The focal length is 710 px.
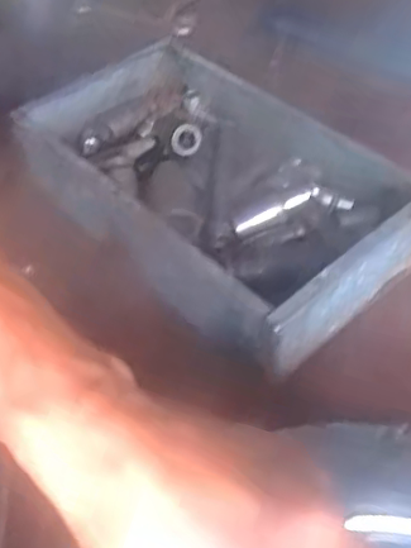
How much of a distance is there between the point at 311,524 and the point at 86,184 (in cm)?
44.6

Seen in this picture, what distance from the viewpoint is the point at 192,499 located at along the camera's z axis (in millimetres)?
220

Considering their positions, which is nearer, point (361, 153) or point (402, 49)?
point (361, 153)

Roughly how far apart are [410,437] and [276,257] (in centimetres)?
23.3

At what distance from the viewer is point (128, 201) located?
1.859ft

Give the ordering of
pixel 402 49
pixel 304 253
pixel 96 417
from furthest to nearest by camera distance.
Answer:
pixel 402 49, pixel 304 253, pixel 96 417

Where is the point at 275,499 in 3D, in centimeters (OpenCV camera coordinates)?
(2.1, 7.0, 22.4)

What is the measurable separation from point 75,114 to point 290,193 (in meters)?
0.240

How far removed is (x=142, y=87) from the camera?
0.759 meters

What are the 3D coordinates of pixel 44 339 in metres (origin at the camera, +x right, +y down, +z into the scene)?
(-0.055, 0.022, 0.242)

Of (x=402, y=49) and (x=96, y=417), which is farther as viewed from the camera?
(x=402, y=49)

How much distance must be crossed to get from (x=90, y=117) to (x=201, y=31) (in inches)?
11.87

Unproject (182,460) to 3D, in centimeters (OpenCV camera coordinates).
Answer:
(-0.7, 5.9, 22.9)

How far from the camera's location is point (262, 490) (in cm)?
22.6

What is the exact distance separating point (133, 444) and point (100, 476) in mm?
14

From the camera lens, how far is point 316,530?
0.218 metres

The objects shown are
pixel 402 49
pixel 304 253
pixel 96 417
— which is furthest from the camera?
pixel 402 49

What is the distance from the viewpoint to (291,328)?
1.606 ft

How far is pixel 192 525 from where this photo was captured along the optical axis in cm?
21.7

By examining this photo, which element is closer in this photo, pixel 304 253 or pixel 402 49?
pixel 304 253

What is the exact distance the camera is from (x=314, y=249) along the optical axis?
605 millimetres

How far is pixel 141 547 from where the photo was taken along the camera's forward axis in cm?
21.9
